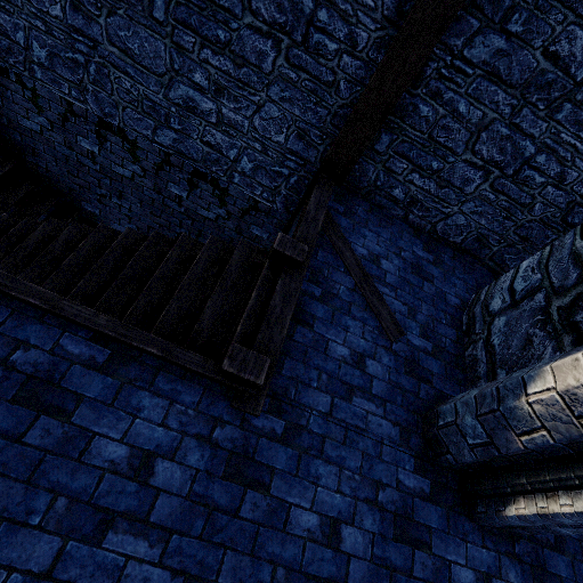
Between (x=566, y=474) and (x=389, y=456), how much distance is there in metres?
1.34

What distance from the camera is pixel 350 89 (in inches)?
165

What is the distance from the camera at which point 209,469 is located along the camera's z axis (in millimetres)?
2752

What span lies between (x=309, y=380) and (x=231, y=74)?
12.3ft

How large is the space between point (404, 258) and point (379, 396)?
6.82ft

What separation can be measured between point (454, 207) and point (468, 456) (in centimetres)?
328

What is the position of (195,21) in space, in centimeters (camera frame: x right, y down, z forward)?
(-107, -307, 410)

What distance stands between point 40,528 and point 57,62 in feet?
17.9

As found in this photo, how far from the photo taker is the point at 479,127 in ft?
13.5

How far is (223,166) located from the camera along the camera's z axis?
552 centimetres

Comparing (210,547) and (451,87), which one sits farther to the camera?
(451,87)

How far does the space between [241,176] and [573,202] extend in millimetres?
4565

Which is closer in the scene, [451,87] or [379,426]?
[379,426]

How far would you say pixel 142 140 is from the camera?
5.57 metres

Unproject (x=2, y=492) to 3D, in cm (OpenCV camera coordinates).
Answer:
(-169, 118, 229)

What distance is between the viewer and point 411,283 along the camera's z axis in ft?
15.4

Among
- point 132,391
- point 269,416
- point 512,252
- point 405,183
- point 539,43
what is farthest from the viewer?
point 512,252

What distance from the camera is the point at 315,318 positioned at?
150 inches

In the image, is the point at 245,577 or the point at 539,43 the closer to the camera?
the point at 245,577

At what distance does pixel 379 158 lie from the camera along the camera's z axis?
15.5 ft

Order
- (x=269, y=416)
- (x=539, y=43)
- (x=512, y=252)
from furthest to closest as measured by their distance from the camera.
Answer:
1. (x=512, y=252)
2. (x=539, y=43)
3. (x=269, y=416)

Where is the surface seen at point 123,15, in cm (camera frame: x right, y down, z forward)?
(-195, -323, 427)

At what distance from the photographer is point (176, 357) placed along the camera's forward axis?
2982 mm
